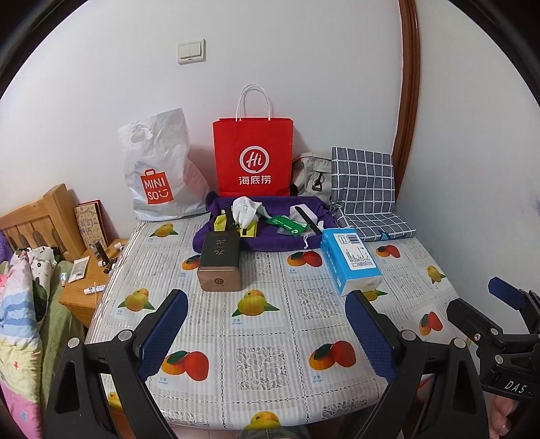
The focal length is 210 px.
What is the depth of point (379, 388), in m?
0.235
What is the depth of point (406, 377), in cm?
4.5
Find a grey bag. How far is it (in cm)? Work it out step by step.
Location: (312, 168)
Edge pixels: (311, 152), (311, 196)
Size in pixels = 196 - 152 = 44 px
Actual size ~ 14.2 cm
Depth = focal length * actual size / size in pixels = 210 * 14.2 / 44 = 67.8 cm
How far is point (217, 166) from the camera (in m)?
0.585
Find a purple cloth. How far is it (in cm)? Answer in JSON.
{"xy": [267, 239], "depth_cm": 48.5}
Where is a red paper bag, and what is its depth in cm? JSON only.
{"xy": [252, 148], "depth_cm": 55.8}
